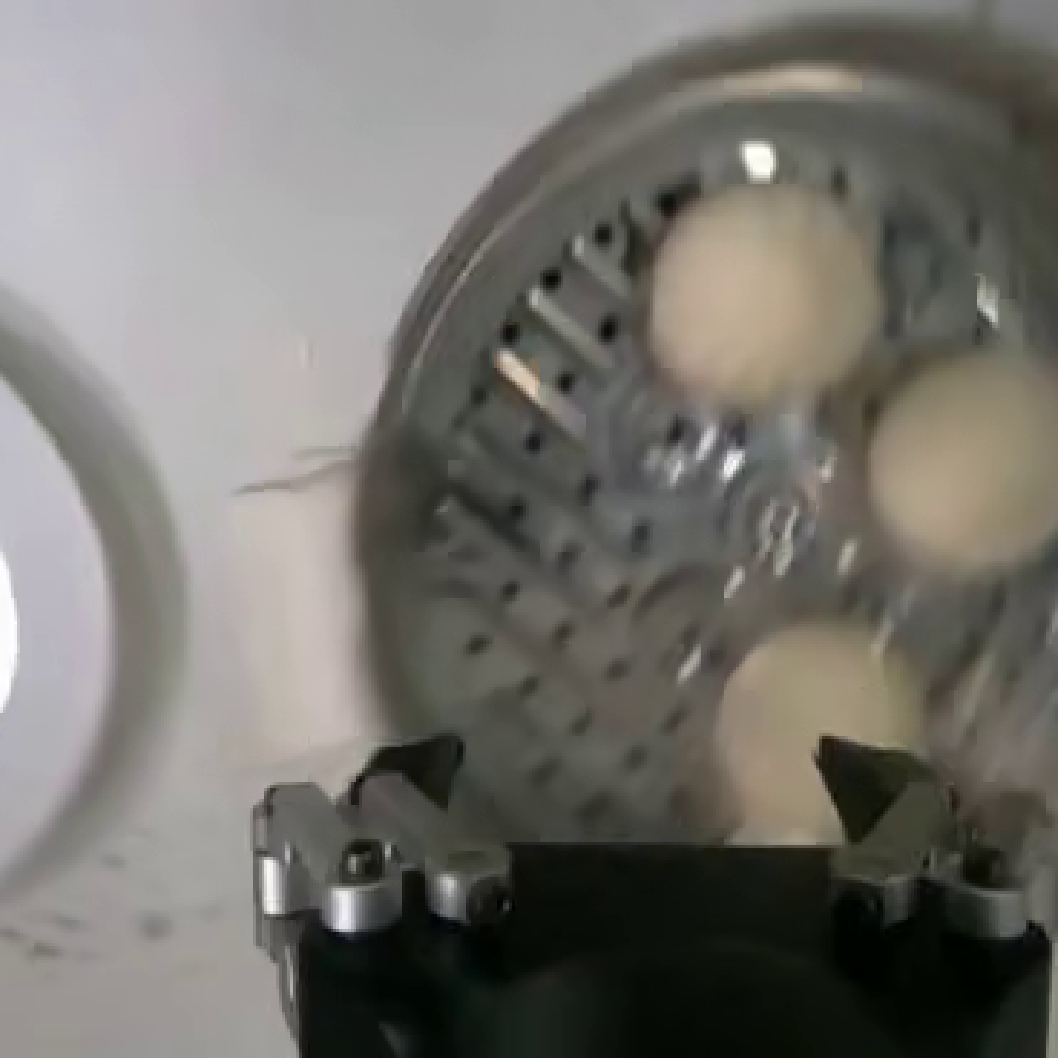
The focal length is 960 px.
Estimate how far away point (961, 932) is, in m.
0.148
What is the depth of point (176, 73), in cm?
42.2
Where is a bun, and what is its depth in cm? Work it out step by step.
Pixel: (769, 294)
Edge pixels: (651, 297), (881, 297)
Size in the image = 881 - 651 = 230 px
Real size ≈ 7.5 cm
Depth = focal length · real size / size in the image = 960 · 7.5 / 230 = 31.3 cm
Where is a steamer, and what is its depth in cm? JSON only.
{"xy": [559, 490], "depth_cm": 33.7}
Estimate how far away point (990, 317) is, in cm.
34.9
